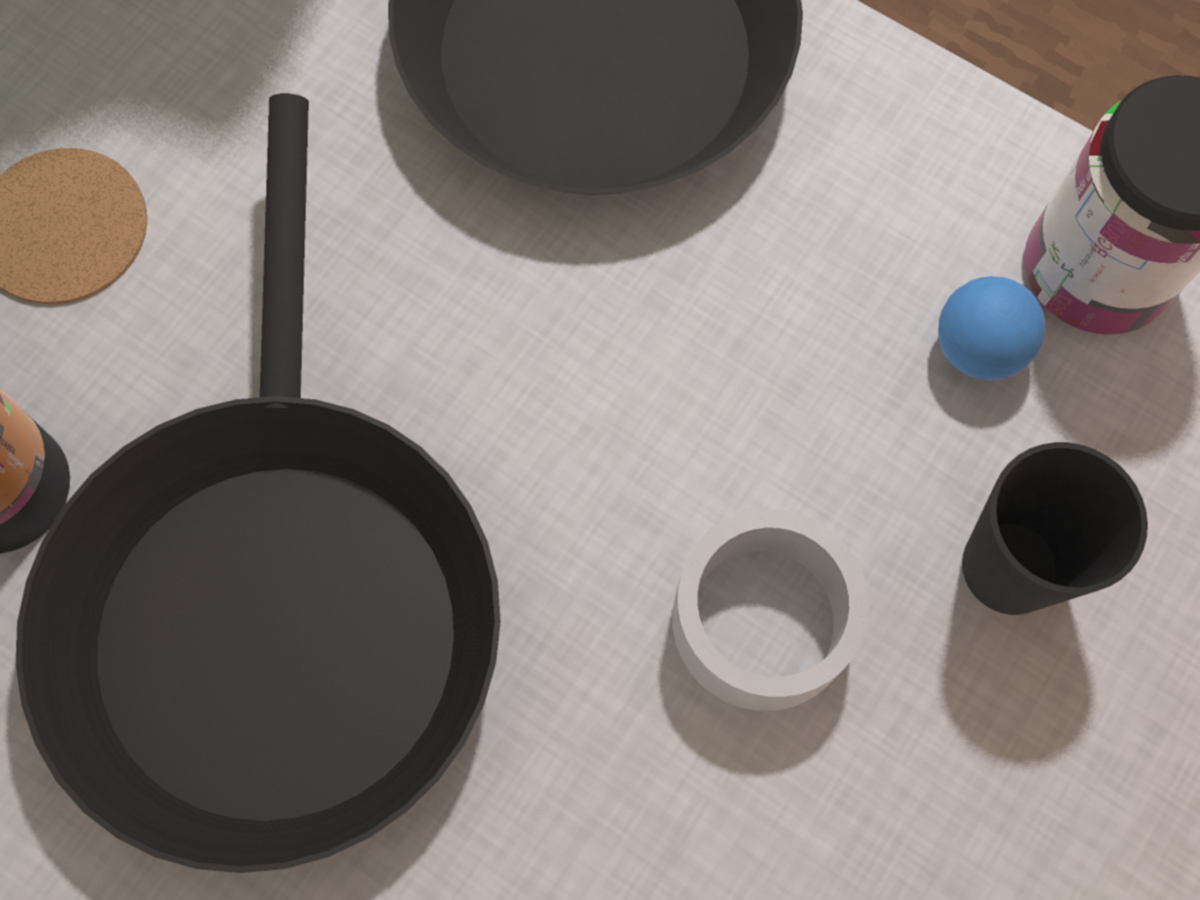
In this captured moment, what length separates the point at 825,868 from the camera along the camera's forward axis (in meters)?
0.725

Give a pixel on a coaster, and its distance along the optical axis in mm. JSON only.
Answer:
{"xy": [67, 225], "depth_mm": 831}

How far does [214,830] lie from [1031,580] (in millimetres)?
413

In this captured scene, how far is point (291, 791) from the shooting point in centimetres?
73.1

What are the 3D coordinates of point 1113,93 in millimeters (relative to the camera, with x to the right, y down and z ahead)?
(692, -481, 1943)

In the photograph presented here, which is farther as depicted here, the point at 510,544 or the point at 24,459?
the point at 510,544

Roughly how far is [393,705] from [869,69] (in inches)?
18.51

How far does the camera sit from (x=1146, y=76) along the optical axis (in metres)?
1.952

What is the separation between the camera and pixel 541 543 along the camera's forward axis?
77.7 cm

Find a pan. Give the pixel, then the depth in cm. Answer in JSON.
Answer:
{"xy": [259, 609], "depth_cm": 76.0}

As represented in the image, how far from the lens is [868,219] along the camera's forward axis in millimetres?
842

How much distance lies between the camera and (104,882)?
0.720 m

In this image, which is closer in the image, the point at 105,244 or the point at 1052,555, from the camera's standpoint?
the point at 1052,555

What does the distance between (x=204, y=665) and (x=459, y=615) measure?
0.135 meters

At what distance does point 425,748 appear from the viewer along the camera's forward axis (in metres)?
0.724

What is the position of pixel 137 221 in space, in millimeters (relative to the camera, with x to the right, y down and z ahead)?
(-267, -132, 832)

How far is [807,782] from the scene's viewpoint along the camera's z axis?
2.423 ft

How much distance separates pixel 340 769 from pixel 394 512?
0.138m

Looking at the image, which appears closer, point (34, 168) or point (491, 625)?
point (491, 625)
